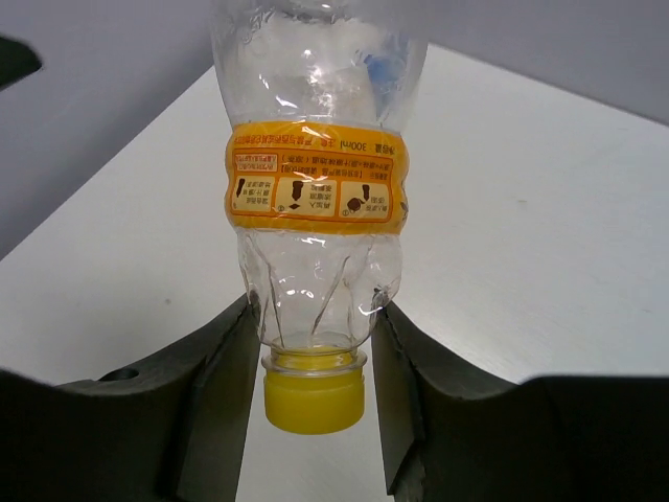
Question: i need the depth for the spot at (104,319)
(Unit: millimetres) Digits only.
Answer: 477

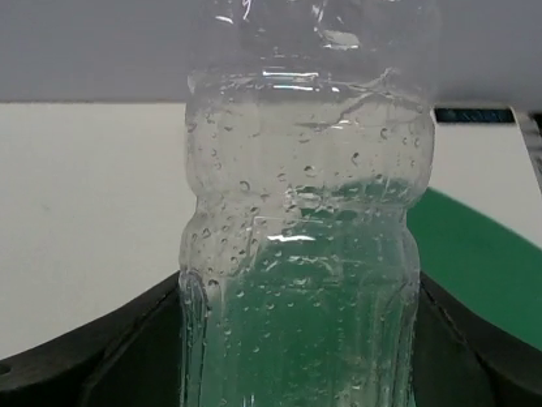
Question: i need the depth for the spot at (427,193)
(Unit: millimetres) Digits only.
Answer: 288

